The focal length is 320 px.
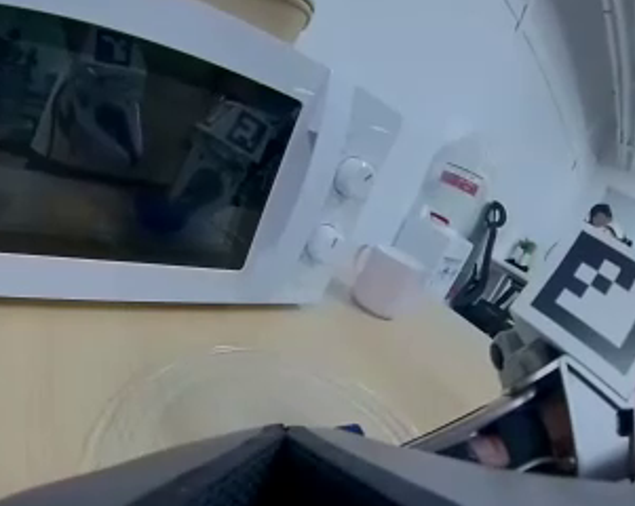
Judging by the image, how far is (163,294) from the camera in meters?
0.268

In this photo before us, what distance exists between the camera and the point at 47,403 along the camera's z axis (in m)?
0.147

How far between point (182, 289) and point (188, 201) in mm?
85

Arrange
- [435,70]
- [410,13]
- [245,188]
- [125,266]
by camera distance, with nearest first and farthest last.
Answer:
[125,266]
[245,188]
[410,13]
[435,70]

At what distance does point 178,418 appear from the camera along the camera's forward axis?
0.187m

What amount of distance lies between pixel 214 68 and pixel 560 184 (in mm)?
3896

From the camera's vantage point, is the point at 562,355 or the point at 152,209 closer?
the point at 562,355

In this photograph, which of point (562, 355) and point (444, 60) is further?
point (444, 60)

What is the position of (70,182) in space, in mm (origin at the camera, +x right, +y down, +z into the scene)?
(-173, -52, 186)

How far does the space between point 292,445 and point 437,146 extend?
5.639ft

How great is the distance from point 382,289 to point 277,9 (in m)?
0.373

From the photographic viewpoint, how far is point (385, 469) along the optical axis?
2.98 inches

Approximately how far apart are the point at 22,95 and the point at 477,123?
6.588 feet

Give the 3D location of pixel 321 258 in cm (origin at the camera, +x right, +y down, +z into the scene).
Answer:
(0.5, 0.6, 34.3)

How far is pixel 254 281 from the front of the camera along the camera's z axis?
1.058 ft

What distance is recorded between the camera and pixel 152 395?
194mm

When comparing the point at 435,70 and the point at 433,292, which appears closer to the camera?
the point at 435,70

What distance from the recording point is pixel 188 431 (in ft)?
0.598

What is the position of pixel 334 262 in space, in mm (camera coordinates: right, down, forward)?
(20, 11, 381)

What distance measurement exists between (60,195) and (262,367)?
0.217 metres

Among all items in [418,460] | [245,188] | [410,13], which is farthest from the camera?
[410,13]

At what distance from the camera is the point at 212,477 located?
68 millimetres

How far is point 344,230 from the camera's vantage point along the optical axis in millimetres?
364
